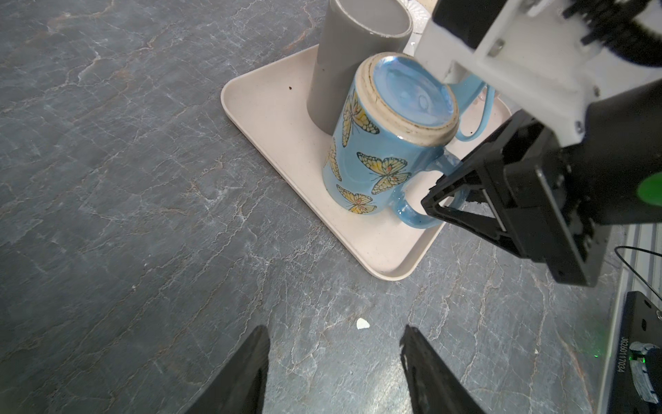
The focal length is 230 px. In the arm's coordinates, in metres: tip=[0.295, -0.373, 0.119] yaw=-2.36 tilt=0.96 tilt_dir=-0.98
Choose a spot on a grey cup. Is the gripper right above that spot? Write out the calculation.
Grey cup: pixel (343, 54)
Where the gripper would land: (299, 334)
Offset right in the image ≈ 0.011 m
Offset up in the image ≈ 0.202 m
Image right, in the arm's axes = (cos(yaw), sin(yaw)) = (cos(-2.36), sin(-2.36)) = (-0.710, -0.704)
Image up, in the arm's axes = (-sin(yaw), cos(yaw)) = (0.704, -0.710)
Move = offset right * image right + offset up * image up = 0.011 * (-0.710, -0.704) + 0.202 * (0.704, -0.710) = (0.134, -0.151) m
Goal = tip + move = (0.295, -0.373) + (0.134, -0.151) = (0.429, -0.524) m
Distance to move = sqrt(0.134^2 + (-0.151)^2) = 0.202 m
Lined up (within 0.02 m)? 0.202 >= 0.02, so no
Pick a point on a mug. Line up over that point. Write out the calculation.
Mug: pixel (380, 161)
Where the gripper would land: (299, 334)
Offset right in the image ≈ 0.041 m
Offset up in the image ≈ 0.110 m
Image right, in the arm's axes = (cos(yaw), sin(yaw)) = (cos(-2.36), sin(-2.36)) = (-0.710, -0.704)
Image up, in the arm's axes = (-sin(yaw), cos(yaw)) = (0.704, -0.710)
Move = offset right * image right + offset up * image up = 0.041 * (-0.710, -0.704) + 0.110 * (0.704, -0.710) = (0.048, -0.107) m
Goal = tip + move = (0.295, -0.373) + (0.048, -0.107) = (0.343, -0.480) m
Distance to move = sqrt(0.048^2 + (-0.107)^2) = 0.117 m
Lined up already (within 0.02 m)? 0.117 >= 0.02, so no
